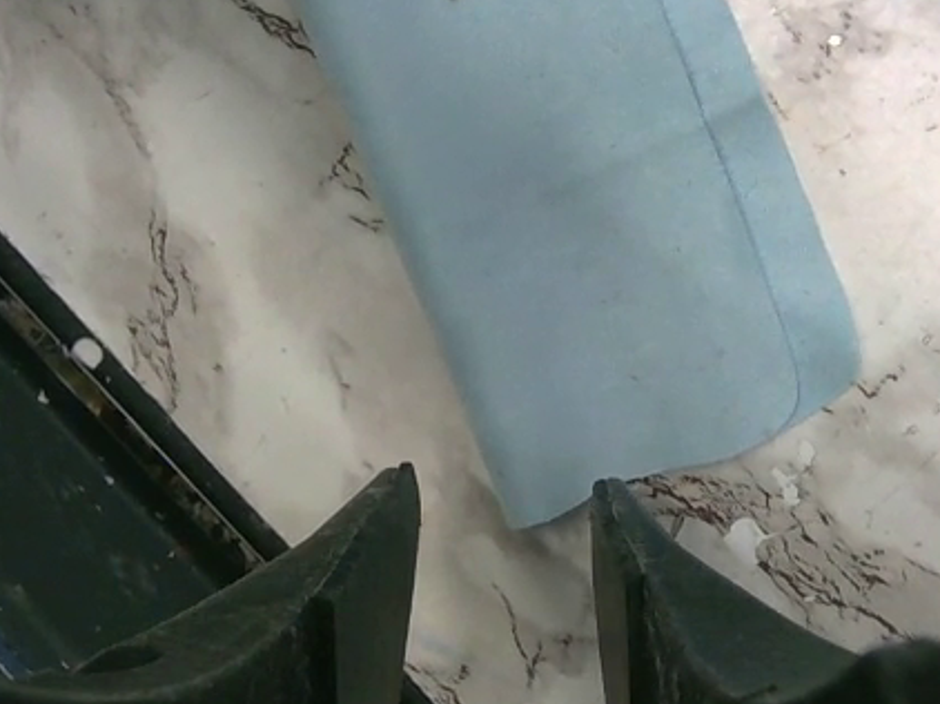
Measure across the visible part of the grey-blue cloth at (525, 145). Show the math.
True size ≈ 6.9 cm
Edge pixels: (384, 203), (746, 55)
Apparent size = √((746 − 384)² + (203 − 55)²) = 391 px
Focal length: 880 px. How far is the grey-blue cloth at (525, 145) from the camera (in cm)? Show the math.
Distance = focal length × true size ÷ apparent size = 880 × 6.9 ÷ 391 = 15.5 cm
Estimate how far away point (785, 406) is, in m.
0.150
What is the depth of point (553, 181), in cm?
15.2
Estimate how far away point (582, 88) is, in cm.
14.8
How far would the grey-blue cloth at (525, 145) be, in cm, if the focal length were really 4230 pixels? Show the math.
Distance = focal length × true size ÷ apparent size = 4230 × 6.9 ÷ 391 = 74.6 cm
